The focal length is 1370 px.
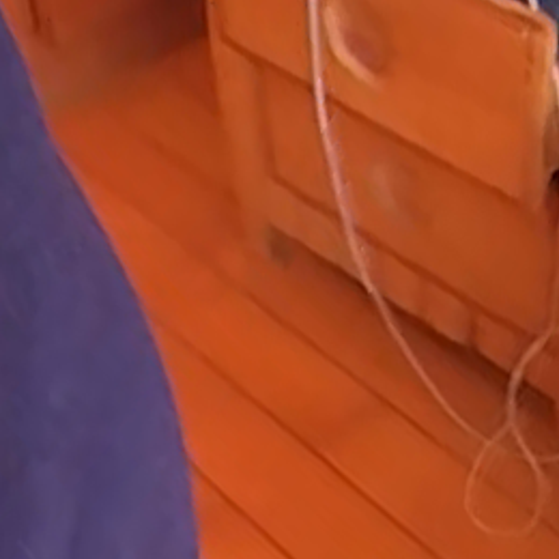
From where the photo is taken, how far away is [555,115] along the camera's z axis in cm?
96.9

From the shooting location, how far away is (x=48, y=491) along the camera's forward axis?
275 mm

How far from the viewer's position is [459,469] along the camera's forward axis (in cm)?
122.6

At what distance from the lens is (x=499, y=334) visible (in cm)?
117.6

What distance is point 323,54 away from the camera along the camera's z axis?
1125 millimetres

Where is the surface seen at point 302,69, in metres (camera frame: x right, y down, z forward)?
(0.019, -0.175, 1.151)

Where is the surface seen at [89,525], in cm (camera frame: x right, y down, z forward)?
(-3.9, 5.1, 28.7)

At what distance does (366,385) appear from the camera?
4.271ft

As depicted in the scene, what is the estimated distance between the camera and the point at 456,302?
1210 mm

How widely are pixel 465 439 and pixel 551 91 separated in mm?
389

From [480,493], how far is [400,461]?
99 millimetres

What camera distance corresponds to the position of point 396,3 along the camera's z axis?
1.03 metres

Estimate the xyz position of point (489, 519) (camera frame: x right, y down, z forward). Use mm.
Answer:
(183, 210, 1184)

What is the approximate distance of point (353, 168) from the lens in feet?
4.15

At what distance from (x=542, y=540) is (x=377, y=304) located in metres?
0.28

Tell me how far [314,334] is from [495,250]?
264 millimetres
